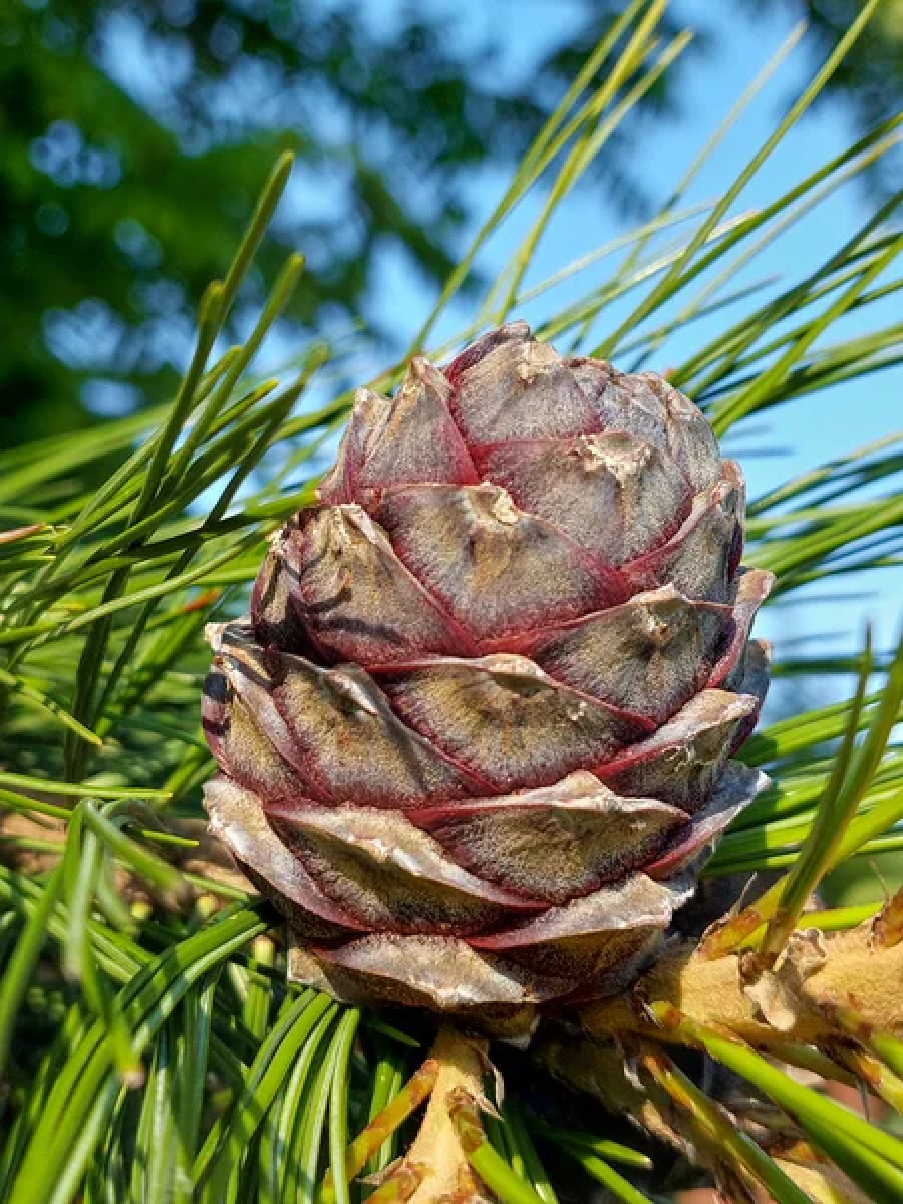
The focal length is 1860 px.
Question: open gripper how much for the young cedar cone at x=492, y=683? Use m.
Answer: About 0.056 m

